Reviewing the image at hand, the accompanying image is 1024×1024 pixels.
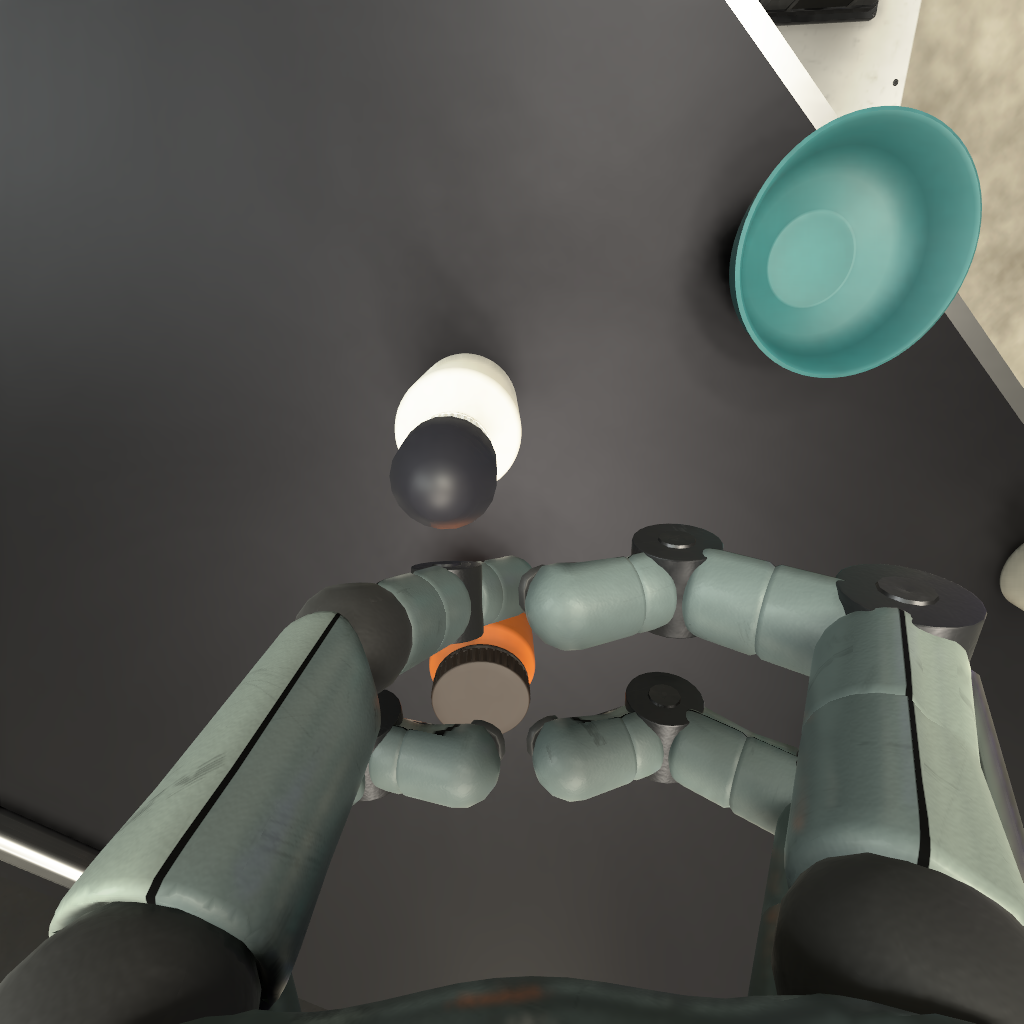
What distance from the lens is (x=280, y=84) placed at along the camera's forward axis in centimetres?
27.8

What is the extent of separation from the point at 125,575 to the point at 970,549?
66.5cm

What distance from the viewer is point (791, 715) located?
46.3 cm

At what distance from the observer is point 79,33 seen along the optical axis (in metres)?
0.27

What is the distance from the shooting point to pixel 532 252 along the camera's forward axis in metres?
0.31

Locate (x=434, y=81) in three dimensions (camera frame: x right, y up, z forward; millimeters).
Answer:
(-43, 238, 279)

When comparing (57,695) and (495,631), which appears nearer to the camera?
(495,631)

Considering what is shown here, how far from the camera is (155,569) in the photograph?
1.282 ft

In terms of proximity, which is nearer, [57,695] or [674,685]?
[674,685]

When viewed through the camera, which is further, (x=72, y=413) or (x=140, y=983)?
(x=72, y=413)

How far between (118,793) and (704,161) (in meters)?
0.71

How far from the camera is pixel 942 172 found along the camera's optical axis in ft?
0.88

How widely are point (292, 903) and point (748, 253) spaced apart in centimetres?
35.8

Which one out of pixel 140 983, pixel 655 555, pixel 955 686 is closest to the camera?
pixel 140 983

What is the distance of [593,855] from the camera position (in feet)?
1.74

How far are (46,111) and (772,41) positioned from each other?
403mm

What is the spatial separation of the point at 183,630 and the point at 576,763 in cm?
42.6

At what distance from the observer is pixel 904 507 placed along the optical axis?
0.39m

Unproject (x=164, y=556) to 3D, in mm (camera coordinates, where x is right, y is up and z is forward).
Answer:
(-266, -34, 387)

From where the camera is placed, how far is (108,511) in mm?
372

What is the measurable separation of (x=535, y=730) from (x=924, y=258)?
357 mm

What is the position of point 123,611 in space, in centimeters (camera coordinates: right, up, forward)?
(-31.2, -8.0, 40.5)

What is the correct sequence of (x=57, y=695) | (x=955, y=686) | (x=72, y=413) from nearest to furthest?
1. (x=955, y=686)
2. (x=72, y=413)
3. (x=57, y=695)
